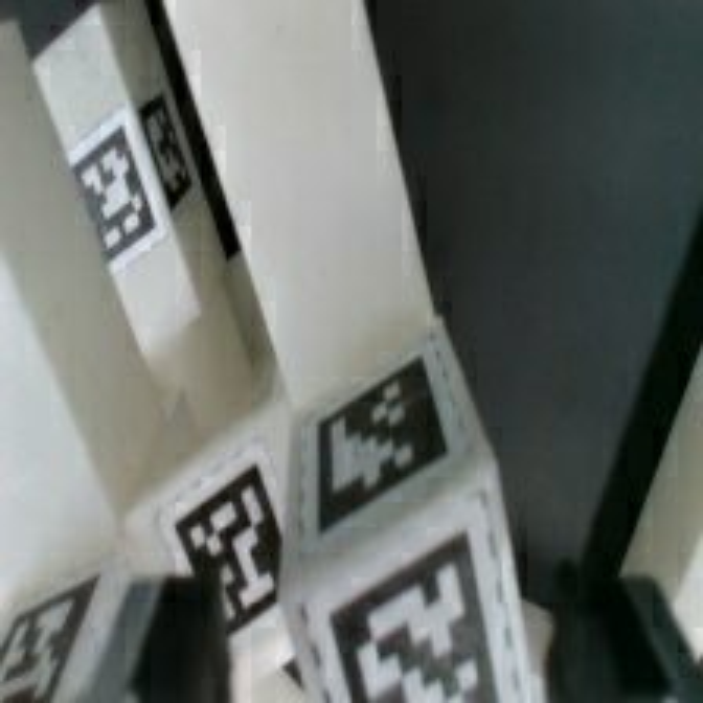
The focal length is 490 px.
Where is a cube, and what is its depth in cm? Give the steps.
Position in the image: (400, 575)
Opposite edges: (288, 544), (505, 509)
Size in the image = √((505 - 288)² + (544 - 509)²) = 220 px
Actual size ≈ 3.2 cm
Depth = focal length × actual size / size in the image = 490 × 3.2 / 220 = 7.1 cm
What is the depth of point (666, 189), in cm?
19.4
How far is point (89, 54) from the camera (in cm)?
14.4
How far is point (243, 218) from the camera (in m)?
0.091
